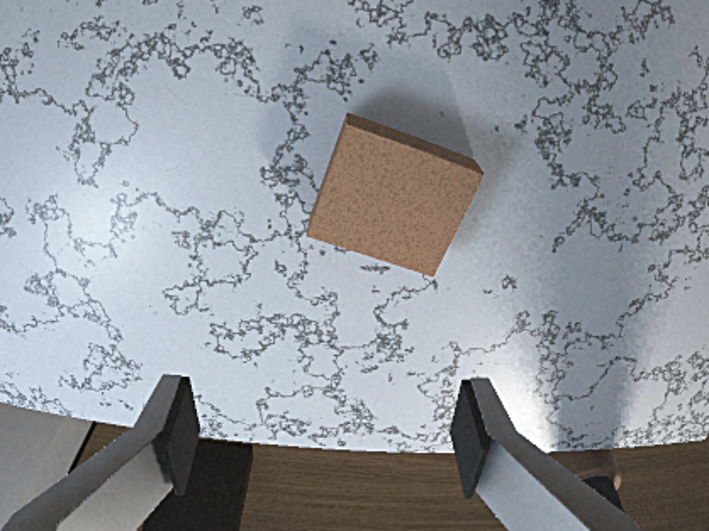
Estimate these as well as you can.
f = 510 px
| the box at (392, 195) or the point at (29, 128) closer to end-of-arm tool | box |
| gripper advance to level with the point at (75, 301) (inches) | 10 |
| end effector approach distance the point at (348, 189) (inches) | 9 |
